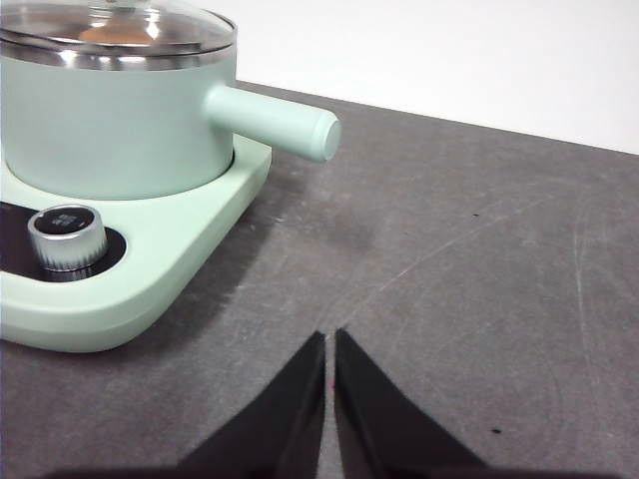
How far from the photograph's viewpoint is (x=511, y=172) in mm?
552

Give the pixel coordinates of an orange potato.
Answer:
(108,34)

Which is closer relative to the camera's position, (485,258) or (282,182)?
(485,258)

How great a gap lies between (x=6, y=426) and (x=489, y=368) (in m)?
0.26

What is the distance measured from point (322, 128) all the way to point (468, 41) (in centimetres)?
48.0

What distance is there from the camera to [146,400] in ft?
0.76

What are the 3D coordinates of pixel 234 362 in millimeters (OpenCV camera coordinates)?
(-54, 72, 260)

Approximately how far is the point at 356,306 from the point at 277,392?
0.23m

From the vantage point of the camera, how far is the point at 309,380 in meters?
0.09

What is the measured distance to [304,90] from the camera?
0.72 meters

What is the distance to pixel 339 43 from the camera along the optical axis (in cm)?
67.4

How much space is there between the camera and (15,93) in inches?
9.71

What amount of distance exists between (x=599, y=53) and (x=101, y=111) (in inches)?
25.26

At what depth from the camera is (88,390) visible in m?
0.23

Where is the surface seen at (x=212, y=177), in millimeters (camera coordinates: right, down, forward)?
(-81, -43, 316)

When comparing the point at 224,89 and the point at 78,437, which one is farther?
the point at 224,89

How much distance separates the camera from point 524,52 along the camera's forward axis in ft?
2.08

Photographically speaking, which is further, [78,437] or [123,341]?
[123,341]
